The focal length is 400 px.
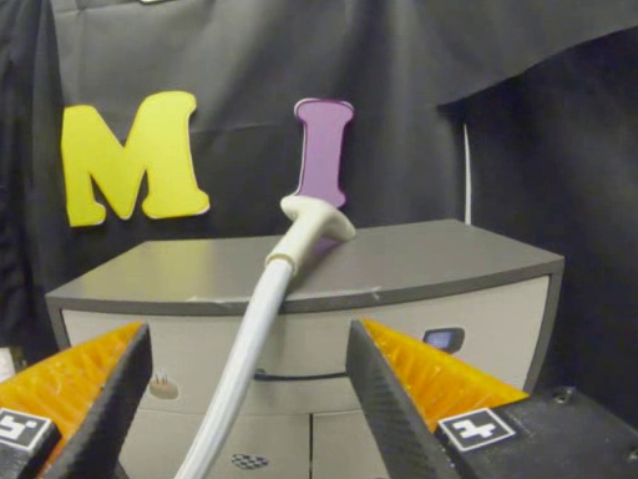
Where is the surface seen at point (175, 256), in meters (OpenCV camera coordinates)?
(-0.198, 0.031, 0.535)

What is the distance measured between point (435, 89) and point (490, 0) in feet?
0.980

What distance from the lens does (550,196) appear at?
63.5 centimetres

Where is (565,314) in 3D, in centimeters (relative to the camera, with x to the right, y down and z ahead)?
(44.9, 17.8, 61.6)

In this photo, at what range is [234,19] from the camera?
76.6 cm

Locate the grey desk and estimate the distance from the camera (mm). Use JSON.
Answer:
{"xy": [420, 265], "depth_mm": 433}

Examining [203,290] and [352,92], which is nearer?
[203,290]

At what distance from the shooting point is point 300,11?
79.2 cm

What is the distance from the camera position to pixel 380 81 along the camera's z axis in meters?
0.885

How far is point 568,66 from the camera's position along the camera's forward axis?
49.6cm

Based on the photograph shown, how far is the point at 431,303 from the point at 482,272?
0.064 metres

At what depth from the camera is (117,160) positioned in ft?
2.524

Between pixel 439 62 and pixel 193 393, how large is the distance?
822mm

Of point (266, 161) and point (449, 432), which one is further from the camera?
point (266, 161)

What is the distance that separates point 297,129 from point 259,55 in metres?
0.212

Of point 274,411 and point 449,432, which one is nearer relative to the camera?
point 449,432

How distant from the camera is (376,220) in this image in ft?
3.253

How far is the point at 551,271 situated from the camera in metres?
0.386
